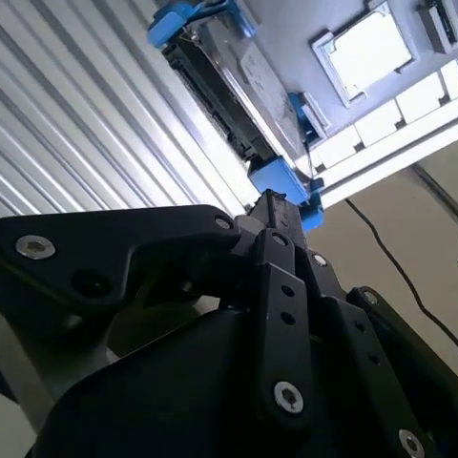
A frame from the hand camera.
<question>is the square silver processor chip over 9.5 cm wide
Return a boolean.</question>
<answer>False</answer>
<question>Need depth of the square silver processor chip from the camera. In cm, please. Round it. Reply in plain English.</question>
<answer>Around 28 cm.</answer>
